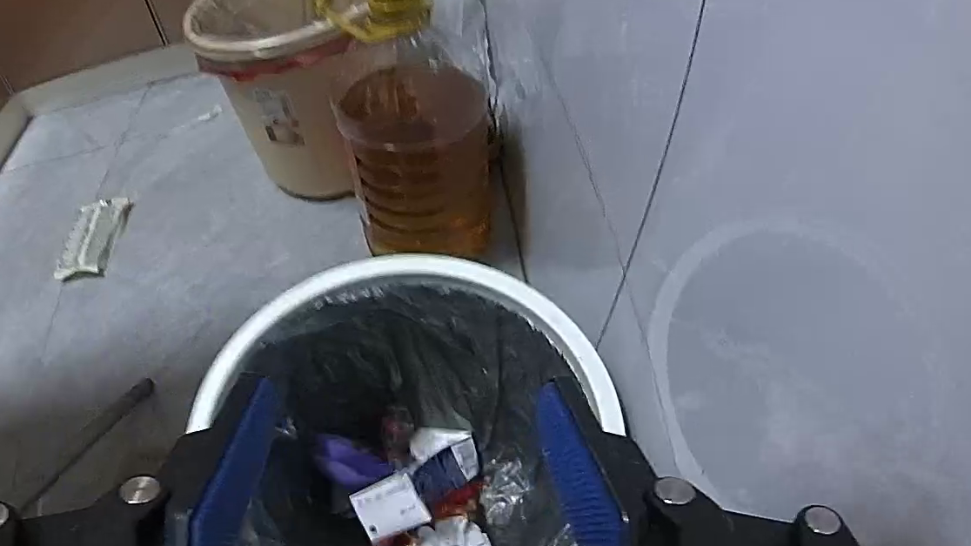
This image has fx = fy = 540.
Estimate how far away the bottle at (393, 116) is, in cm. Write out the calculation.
True size ~ 14.9 cm
Opposite edges: (337, 125), (489, 102)
Apparent size = sqrt((489 - 337)**2 + (125 - 102)**2) = 154 px
Depth = focal length * true size / apparent size = 540 * 14.9 / 154 = 52.2 cm
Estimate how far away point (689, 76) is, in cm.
17.4
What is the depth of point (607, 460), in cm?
8.2
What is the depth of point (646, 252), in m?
0.25
